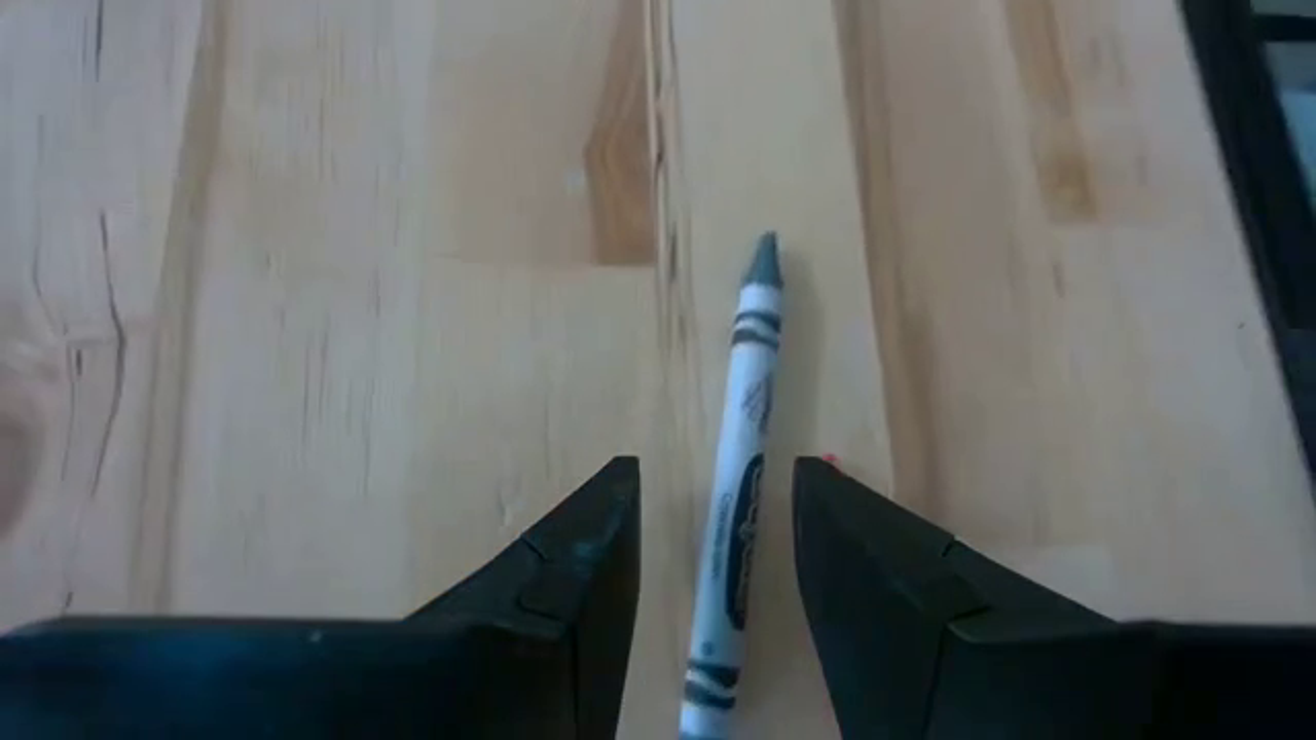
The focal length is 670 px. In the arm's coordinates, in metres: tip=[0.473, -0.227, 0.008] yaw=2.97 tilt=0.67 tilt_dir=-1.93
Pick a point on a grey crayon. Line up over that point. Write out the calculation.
Grey crayon: pixel (743, 445)
Where the gripper would land: (717, 495)
Error right in the picture ≈ 0.005 m
Error up in the picture ≈ 0.009 m
Picture right, in the arm's axes = (cos(yaw), sin(yaw)) = (cos(2.97), sin(2.97)) = (-0.985, 0.171)
Picture up, in the arm's axes = (-sin(yaw), cos(yaw)) = (-0.171, -0.985)
Move = error right · picture right + error up · picture up = 0.005 · (-0.985, 0.171) + 0.009 · (-0.171, -0.985) = (-0.006, -0.008) m
Goal = tip + move = (0.473, -0.227) + (-0.006, -0.008) = (0.467, -0.235) m
Length of the move = √((-0.006)² + (-0.008)²) = 0.010 m
Lined up before the move (within 0.02 m)? 0.010 < 0.02, so yes
